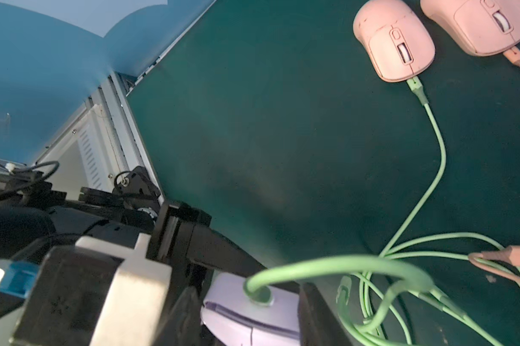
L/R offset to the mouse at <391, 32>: right 159 millimeters
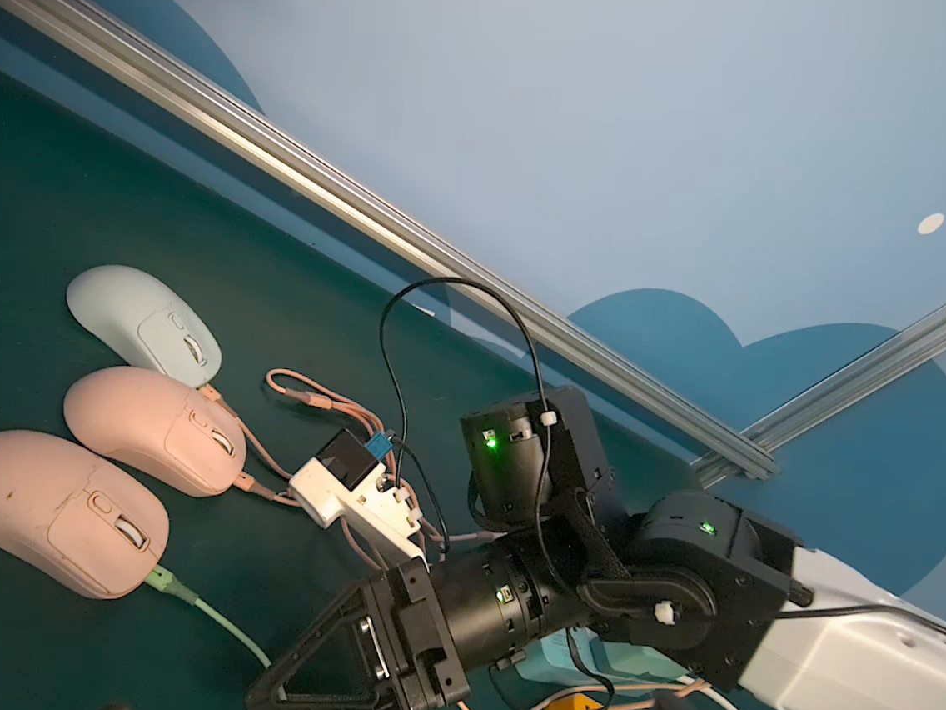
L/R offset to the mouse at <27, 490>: left 171 millimeters
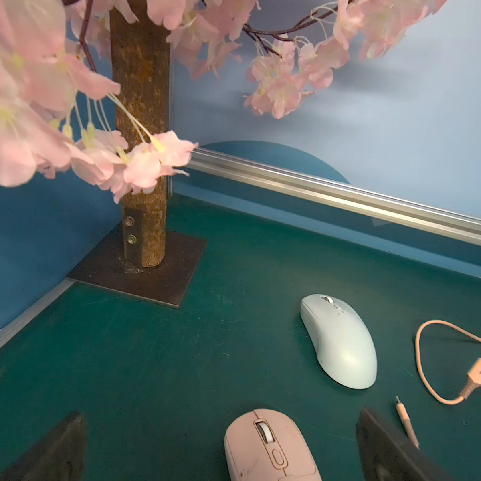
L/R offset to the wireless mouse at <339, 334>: right 120 millimeters
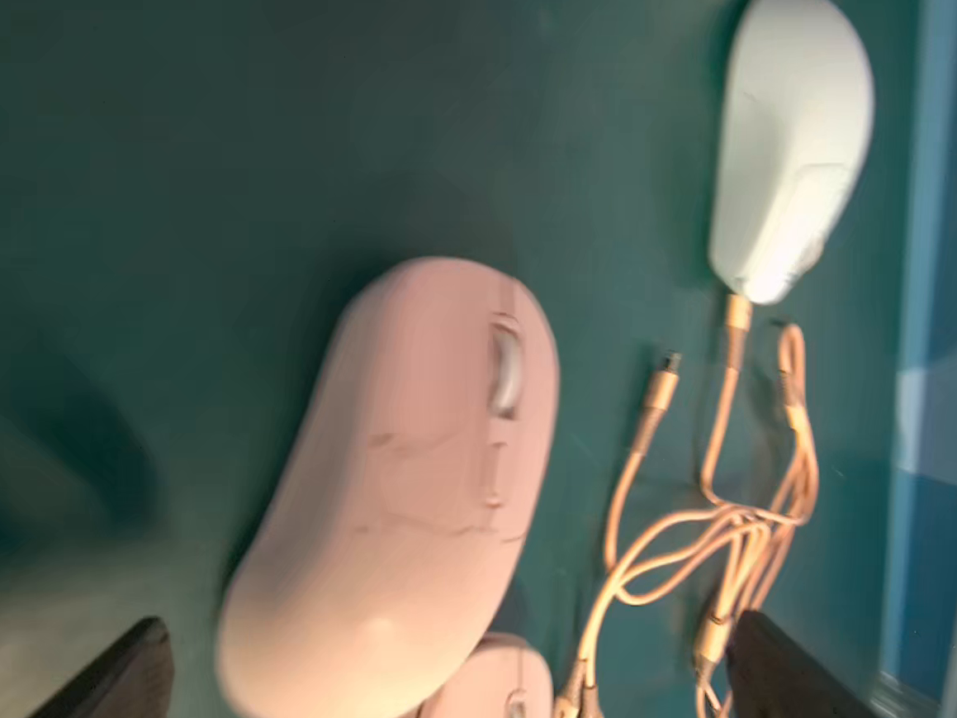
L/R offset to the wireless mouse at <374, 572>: left 14 millimeters
